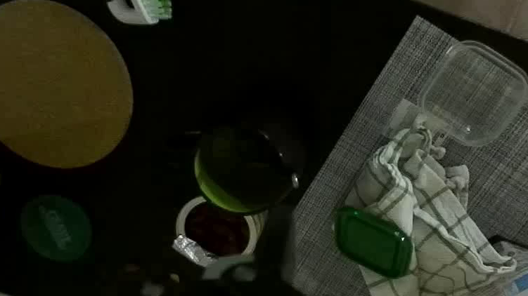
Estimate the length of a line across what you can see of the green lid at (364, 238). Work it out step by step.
Physical span ~ 8.7 cm
Opposite edges: (335, 225), (410, 260)
Span in the image = sqrt((410 - 335)**2 + (260 - 225)**2) = 83 px
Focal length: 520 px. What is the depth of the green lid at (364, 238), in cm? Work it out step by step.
Distance from the camera = focal length * physical span / span in the image = 520 * 8.7 / 83 = 54.5 cm
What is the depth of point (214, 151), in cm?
51.3
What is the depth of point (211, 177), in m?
0.496
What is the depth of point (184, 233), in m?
0.543
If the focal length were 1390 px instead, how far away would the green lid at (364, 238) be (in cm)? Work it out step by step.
Distance from the camera = focal length * physical span / span in the image = 1390 * 8.7 / 83 = 145.7 cm
